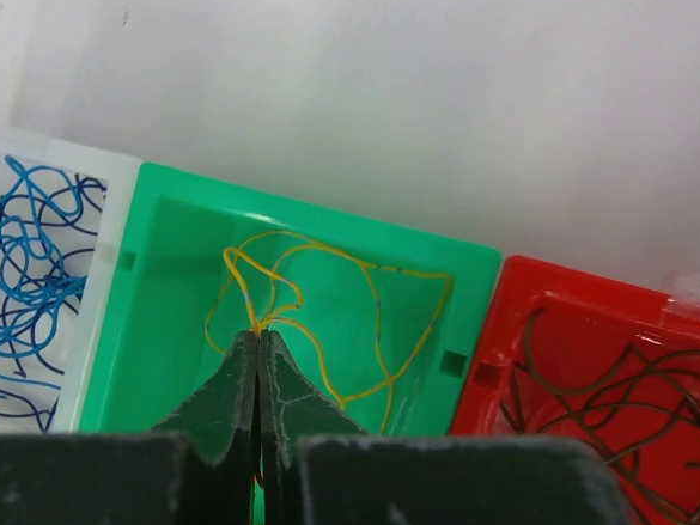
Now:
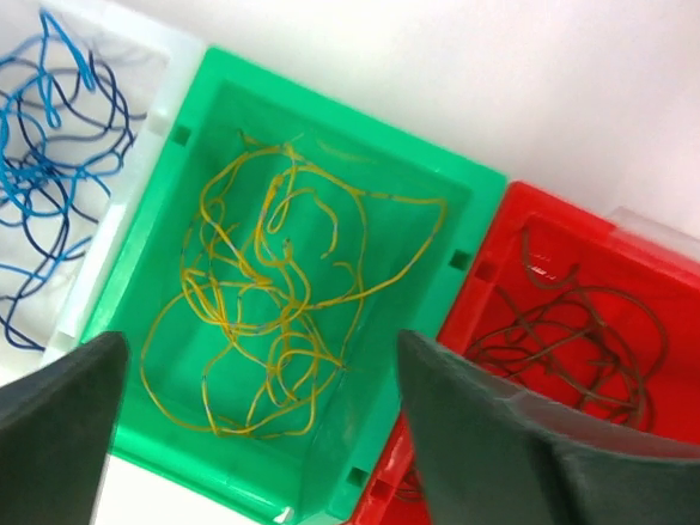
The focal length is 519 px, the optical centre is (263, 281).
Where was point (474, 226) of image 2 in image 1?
[465, 319]
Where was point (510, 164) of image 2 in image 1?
[556, 199]
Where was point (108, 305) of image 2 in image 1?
hidden
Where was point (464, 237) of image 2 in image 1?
[453, 334]
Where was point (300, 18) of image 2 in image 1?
[282, 85]
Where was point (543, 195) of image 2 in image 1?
[552, 269]
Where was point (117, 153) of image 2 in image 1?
hidden
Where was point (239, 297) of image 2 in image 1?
hidden
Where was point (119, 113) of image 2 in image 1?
hidden
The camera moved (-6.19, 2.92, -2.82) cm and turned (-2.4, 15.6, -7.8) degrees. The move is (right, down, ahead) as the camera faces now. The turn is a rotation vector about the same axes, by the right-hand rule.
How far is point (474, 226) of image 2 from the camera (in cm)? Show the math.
In image 1: (465, 319)
Lens distortion: small
Corrected for the turn = (465, 319) rotated by (2.4, -15.6, 7.8) degrees = (310, 311)
Shift in x = 310 - 474 = -164 px
Pixels from centre = 310 - 263 = 47 px
Depth = (focal length * move right - pixels from centre * move ahead) / shift = (519 * (-6.19) - 47 * (-2.82)) / (-164) = (-3212.61 - (-132.54)) / (-164) = -3080.07 / (-164) = 18.8 cm
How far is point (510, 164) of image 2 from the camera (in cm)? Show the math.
In image 1: (556, 199)
Lens distortion: small
Corrected for the turn = (556, 199) rotated by (2.4, -15.6, 7.8) degrees = (401, 214)
Shift in x = 401 - 510 = -109 px
Pixels from centre = 401 - 263 = 138 px
Depth = (focal length * move right - pixels from centre * move ahead) / shift = (519 * (-6.19) - 138 * (-2.82)) / (-109) = (-3212.61 - (-389.16)) / (-109) = -2823.45 / (-109) = 25.9 cm
